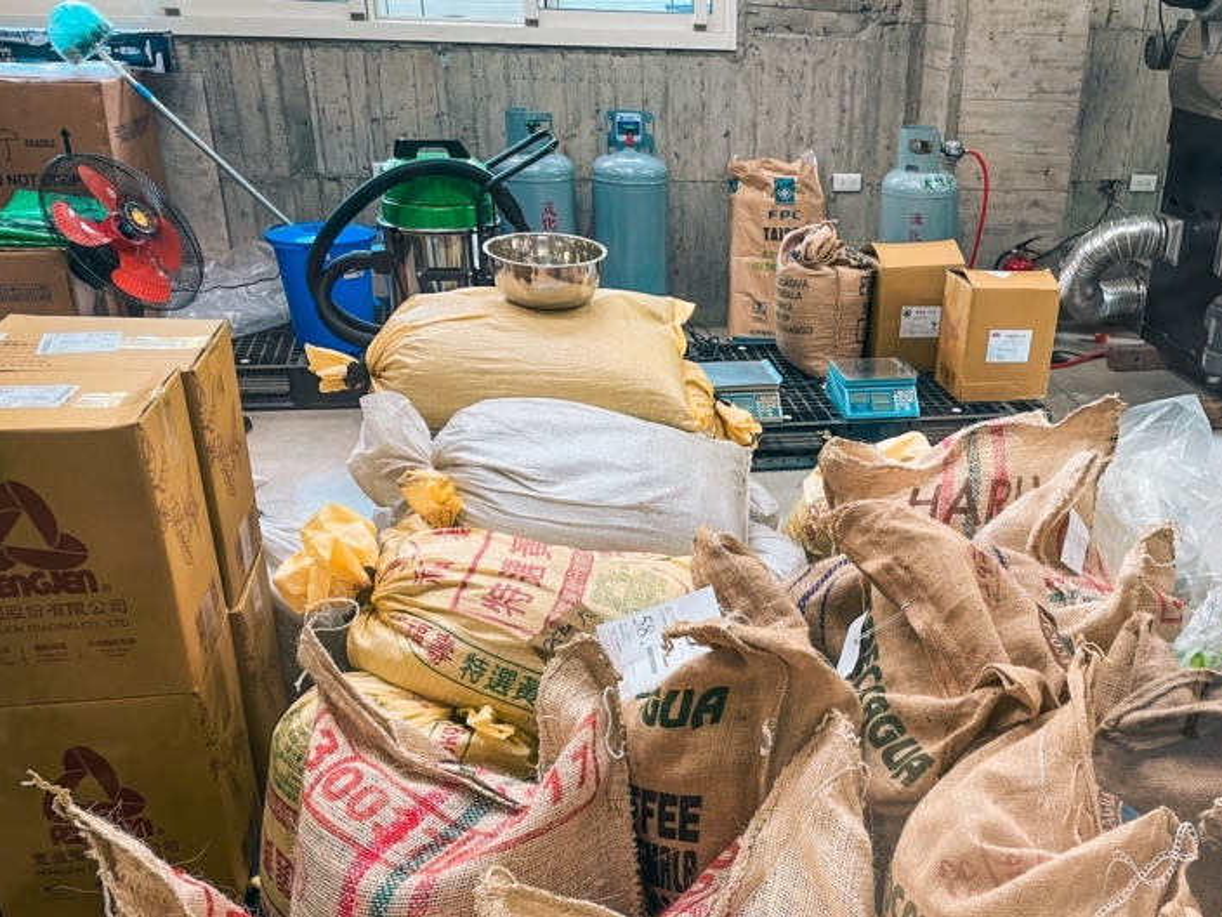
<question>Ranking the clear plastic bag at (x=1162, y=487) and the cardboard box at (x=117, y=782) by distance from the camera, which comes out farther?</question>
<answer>clear plastic bag</answer>
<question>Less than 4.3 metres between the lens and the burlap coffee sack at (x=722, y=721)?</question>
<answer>Yes.</answer>
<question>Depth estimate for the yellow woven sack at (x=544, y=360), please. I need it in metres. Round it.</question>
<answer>3.2</answer>
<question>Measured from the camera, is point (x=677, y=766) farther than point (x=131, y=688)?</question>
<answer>No.</answer>
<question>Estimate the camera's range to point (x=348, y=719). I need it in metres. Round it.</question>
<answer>2.0</answer>
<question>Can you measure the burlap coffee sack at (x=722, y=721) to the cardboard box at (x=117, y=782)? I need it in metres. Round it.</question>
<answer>1.0</answer>
